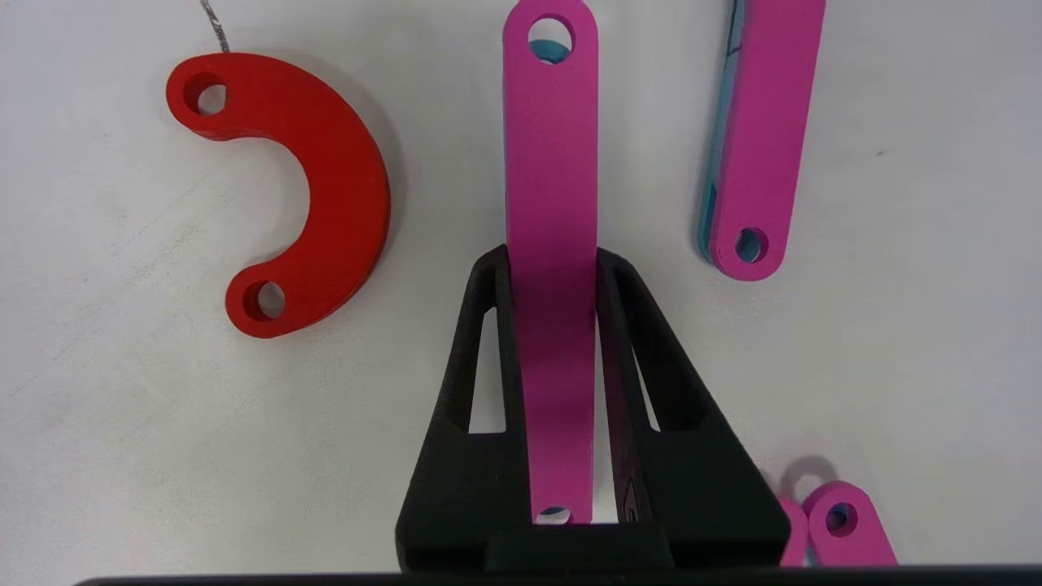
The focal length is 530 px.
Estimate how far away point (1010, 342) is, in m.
0.158
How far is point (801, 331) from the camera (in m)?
0.150
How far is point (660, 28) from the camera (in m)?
0.144
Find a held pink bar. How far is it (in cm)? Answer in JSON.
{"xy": [553, 243], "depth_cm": 11.7}
